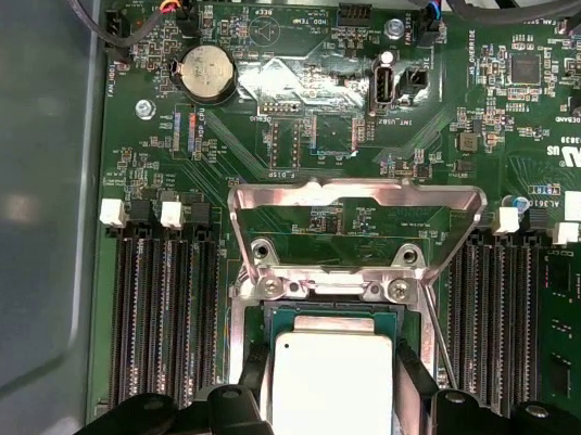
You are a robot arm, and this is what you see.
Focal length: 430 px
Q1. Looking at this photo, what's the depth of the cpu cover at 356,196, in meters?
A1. 0.162

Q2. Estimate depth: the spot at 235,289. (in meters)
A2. 0.159

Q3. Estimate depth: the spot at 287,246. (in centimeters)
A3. 16.2

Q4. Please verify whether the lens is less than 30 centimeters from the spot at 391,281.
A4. Yep

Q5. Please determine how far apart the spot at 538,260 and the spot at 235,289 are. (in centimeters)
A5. 11.2

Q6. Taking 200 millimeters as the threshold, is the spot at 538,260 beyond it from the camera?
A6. Nope

